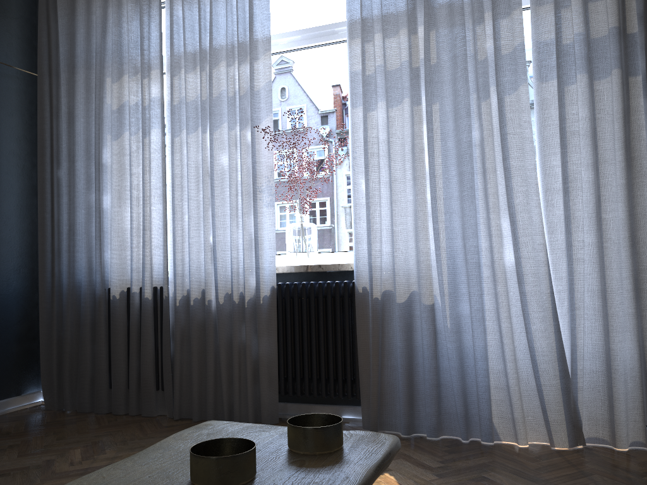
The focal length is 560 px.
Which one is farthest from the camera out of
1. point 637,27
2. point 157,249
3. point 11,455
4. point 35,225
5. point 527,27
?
point 35,225

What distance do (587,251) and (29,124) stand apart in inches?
136

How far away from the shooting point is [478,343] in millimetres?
2534

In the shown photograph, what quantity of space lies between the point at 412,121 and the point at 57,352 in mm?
2528

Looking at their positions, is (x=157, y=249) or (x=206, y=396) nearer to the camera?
(x=206, y=396)

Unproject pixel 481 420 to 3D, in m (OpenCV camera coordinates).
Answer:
(0.71, 0.76, 2.52)

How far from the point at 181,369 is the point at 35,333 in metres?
1.25

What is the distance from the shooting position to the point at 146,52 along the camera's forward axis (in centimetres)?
327

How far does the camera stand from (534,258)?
248 cm

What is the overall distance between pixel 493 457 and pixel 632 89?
166cm

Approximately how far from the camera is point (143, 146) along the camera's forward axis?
10.7ft

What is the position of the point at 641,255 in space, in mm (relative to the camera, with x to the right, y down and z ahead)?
(1338, 17, 2356)

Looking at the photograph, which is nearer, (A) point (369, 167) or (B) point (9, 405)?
(A) point (369, 167)

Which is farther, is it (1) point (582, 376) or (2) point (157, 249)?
(2) point (157, 249)

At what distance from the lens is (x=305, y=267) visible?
3040 mm

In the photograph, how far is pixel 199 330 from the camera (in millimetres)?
3087

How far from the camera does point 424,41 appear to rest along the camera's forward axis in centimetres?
270

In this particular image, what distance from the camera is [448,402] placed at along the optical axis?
263cm

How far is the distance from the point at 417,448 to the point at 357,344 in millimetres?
582

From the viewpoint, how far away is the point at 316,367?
2.90 metres

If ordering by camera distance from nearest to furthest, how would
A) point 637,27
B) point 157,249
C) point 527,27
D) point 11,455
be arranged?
point 637,27
point 11,455
point 527,27
point 157,249

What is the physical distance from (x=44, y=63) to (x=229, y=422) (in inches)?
136

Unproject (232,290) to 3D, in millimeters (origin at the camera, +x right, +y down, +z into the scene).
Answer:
(-488, 207, 2996)
